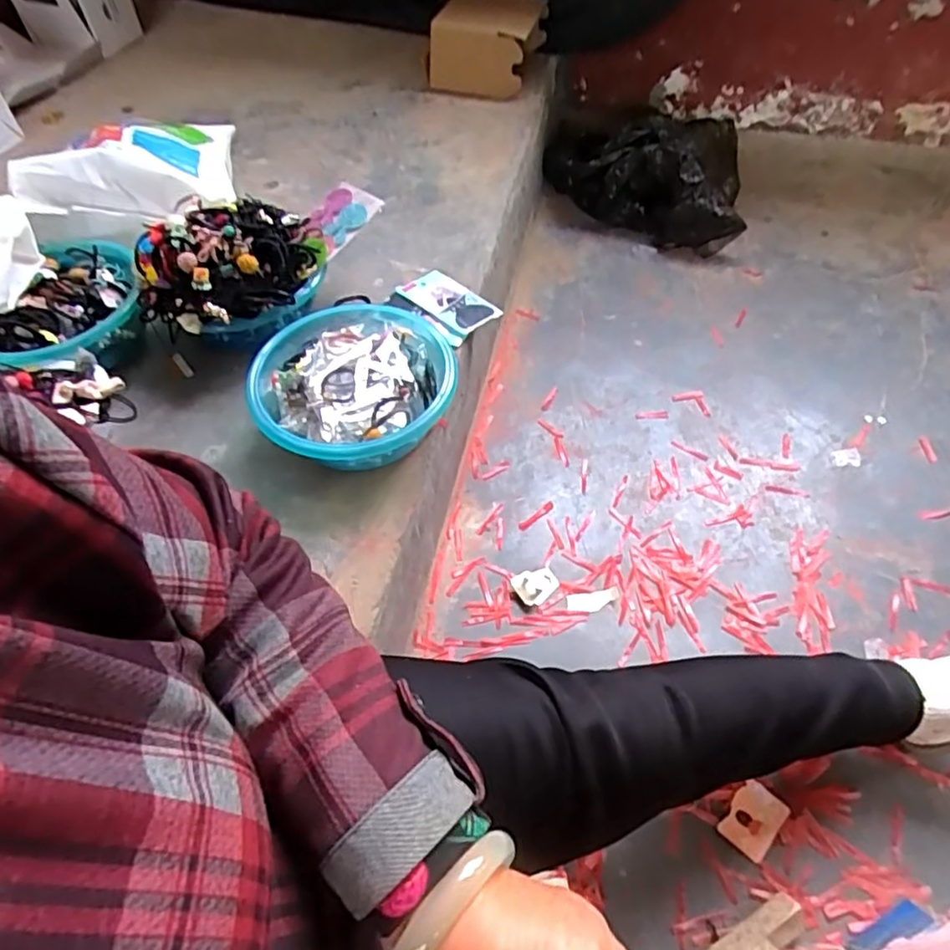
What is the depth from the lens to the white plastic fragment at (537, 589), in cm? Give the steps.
Edges: (517, 598), (550, 570)
Physical size parallel to the image plane ~ 5.7 cm
Size in the image = sqrt((550 - 517)**2 + (598 - 570)**2) = 43 px
Focal length ~ 640 px
Distance = focal length * physical size / size in the image = 640 * 5.7 / 43 = 84.8 cm
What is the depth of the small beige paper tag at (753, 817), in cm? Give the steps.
Edges: (769, 791), (735, 848)
Physical size parallel to the image plane ~ 7.0 cm
Size in the image = sqrt((769 - 735)**2 + (848 - 791)**2) = 66 px
Distance = focal length * physical size / size in the image = 640 * 7.0 / 66 = 67.9 cm
